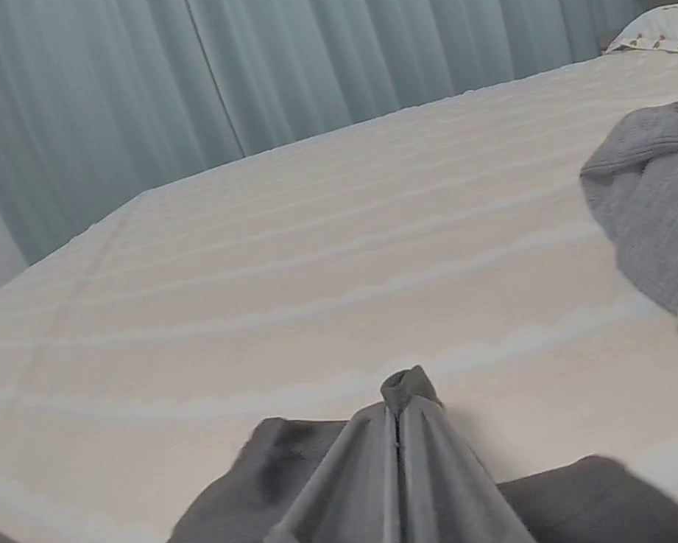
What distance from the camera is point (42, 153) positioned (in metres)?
1.609

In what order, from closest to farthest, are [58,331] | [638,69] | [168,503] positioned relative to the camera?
[168,503], [58,331], [638,69]

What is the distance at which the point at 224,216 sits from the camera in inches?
21.36

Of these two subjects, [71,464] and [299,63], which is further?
[299,63]

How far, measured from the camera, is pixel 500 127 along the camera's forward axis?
0.478m

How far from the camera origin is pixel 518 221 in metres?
0.250

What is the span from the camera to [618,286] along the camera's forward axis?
0.529 ft

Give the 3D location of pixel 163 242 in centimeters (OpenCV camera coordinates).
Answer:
(-26.2, -3.7, 54.6)

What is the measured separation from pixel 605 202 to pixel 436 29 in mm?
1124

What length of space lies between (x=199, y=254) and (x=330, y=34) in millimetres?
1021

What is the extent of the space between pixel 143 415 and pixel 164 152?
1.490 meters

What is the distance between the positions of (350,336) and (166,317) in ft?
0.607

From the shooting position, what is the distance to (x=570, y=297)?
0.562 feet

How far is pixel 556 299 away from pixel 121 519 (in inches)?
9.15

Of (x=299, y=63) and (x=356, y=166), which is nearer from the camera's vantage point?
(x=356, y=166)

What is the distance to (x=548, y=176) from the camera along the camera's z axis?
0.291m

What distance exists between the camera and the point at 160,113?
1372 millimetres

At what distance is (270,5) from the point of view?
1086 mm

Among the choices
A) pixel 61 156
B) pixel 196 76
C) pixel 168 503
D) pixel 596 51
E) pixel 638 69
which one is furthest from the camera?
pixel 61 156

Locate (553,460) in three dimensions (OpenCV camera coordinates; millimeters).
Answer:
(71, 67, 113)

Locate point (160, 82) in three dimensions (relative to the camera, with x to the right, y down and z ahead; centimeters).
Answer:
(-71.2, -70.1, 130.4)

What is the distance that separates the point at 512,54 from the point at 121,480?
4.500 ft
